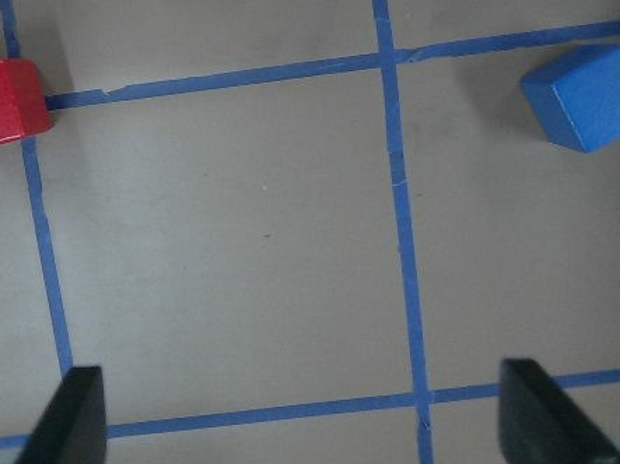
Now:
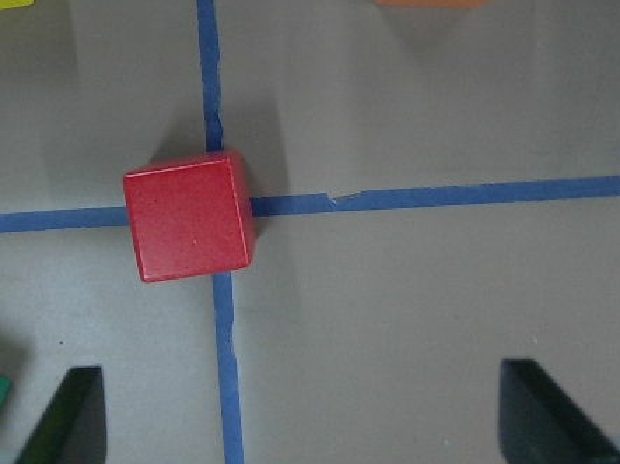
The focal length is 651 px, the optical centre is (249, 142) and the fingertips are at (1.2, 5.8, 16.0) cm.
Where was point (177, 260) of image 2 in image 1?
out of view
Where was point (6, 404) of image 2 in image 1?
out of view
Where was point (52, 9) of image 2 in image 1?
out of view
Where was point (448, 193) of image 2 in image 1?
[190, 82]
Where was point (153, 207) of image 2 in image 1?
out of view
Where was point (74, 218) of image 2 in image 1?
out of view
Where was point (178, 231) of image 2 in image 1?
out of view
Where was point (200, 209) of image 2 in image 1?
out of view
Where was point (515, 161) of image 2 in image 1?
[237, 55]
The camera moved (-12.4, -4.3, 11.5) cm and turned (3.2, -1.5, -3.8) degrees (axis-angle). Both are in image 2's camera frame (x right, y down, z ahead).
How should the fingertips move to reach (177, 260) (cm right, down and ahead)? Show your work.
Same point in image 1: out of view, so can't triangulate
Depth ~ 27.9 cm
Right of the camera = (x - centre x) * depth / focal length = (177 - 249) * 27.9 / 651 = -3.1 cm
Down from the camera = (y - centre y) * depth / focal length = (260 - 142) * 27.9 / 651 = 5.1 cm
Offset = (right, down, depth) - fingertips = (-3.1, 5.1, 27.9) - (1.2, 5.8, 16.0) = (-4.3, -0.7, 11.9) cm
Would the fingertips close on that exact spot? no
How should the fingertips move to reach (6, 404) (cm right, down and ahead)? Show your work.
Same point in image 1: out of view, so can't triangulate
Depth ~ 34.0 cm
Right of the camera = (x - centre x) * depth / focal length = (6 - 249) * 34.0 / 651 = -12.7 cm
Down from the camera = (y - centre y) * depth / focal length = (404 - 142) * 34.0 / 651 = 13.7 cm
Offset = (right, down, depth) - fingertips = (-12.7, 13.7, 34.0) - (1.2, 5.8, 16.0) = (-13.9, 7.9, 18.0) cm
Would the fingertips close on that exact spot? no
